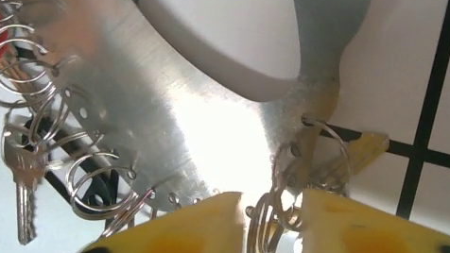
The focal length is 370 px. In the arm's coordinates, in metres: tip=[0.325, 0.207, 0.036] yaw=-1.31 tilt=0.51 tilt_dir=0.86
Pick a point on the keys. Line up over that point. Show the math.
Keys: pixel (364, 149)
Where the gripper would land: (294, 181)
Offset right in the image ≈ 0.021 m
Offset up in the image ≈ 0.011 m
Image right, in the arm's axes = (cos(yaw), sin(yaw)) = (cos(-1.31), sin(-1.31)) = (0.258, -0.966)
Image up, in the arm's axes = (-sin(yaw), cos(yaw)) = (0.966, 0.258)
Move = offset right × image right + offset up × image up = 0.021 × (0.258, -0.966) + 0.011 × (0.966, 0.258) = (0.016, -0.017) m
Target = tip + move = (0.325, 0.207) + (0.016, -0.017) = (0.341, 0.190) m
Distance to move = √(0.016² + (-0.017)²) = 0.023 m
Already lined up (within 0.02 m)? 0.023 ≥ 0.02, so no
